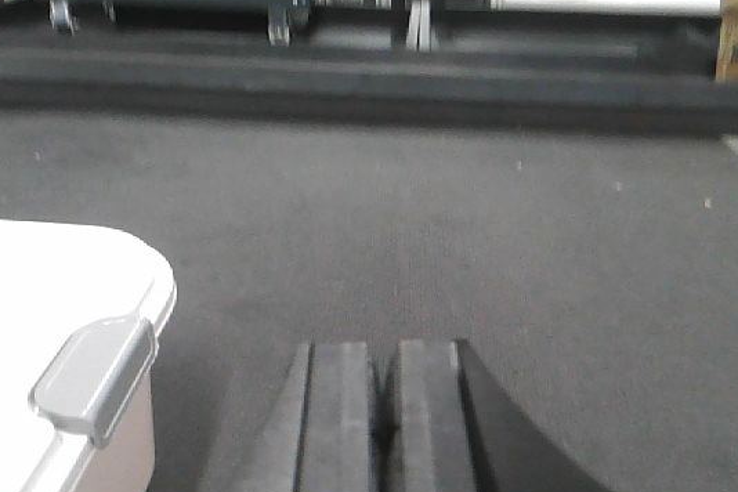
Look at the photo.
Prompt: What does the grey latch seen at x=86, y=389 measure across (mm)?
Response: 36 mm

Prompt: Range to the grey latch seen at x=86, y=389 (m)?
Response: 0.278 m

